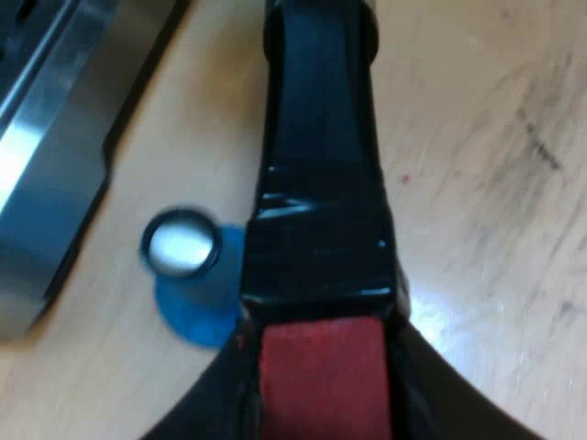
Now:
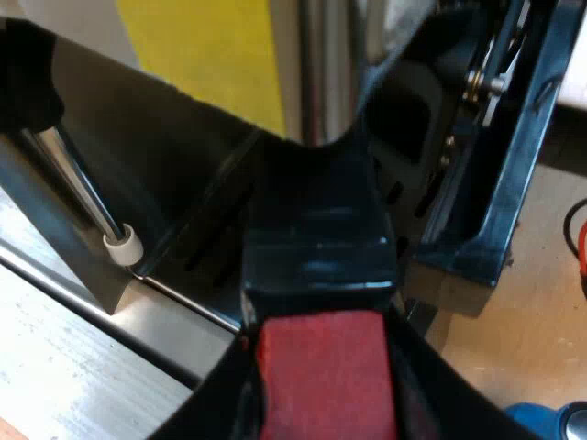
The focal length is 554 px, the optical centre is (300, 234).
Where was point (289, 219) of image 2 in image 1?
moved
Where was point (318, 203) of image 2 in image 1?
moved
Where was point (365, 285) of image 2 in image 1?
moved
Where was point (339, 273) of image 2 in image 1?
moved
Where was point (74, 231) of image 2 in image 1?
out of view
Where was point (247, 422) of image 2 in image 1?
on the gripper
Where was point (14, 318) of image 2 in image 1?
out of view
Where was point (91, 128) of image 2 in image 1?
out of view
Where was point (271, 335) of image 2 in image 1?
moved
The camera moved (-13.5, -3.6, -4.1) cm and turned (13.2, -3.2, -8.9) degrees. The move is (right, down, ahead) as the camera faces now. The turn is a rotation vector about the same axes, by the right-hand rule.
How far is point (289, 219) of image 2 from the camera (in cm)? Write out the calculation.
In image 1: it moved, so can't triangulate
Depth by eye ≈ 9.3 cm
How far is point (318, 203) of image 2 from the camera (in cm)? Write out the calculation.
In image 1: it moved, so can't triangulate
Depth by eye ≈ 9.5 cm
